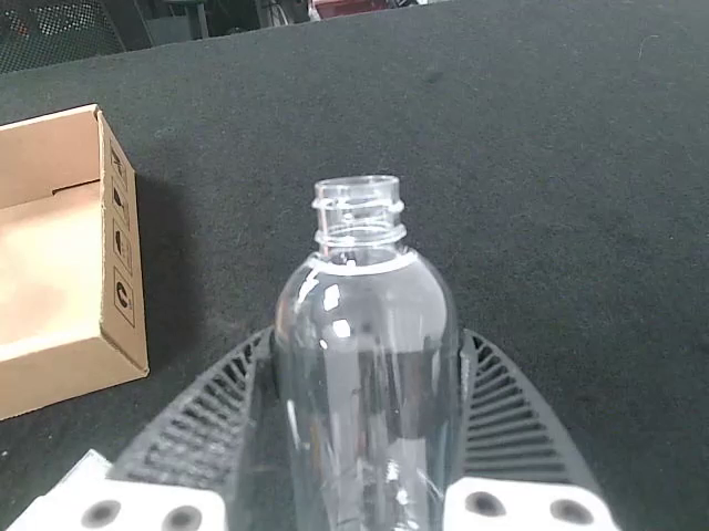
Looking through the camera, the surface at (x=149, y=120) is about 341 mm away.
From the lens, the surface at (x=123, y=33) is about 580 mm away.
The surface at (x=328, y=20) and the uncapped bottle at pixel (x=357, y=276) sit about 331 mm from each other.
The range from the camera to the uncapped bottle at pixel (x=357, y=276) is 108 mm.
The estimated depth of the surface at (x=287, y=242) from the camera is 278 mm.
